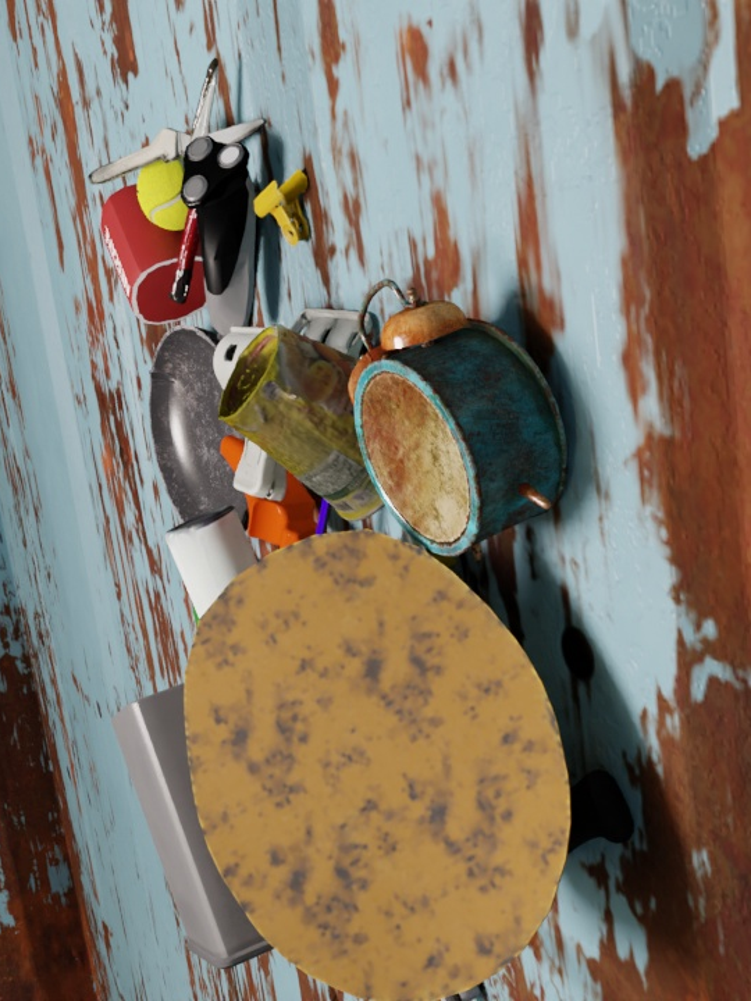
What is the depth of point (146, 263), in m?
1.12
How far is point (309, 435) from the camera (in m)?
0.74
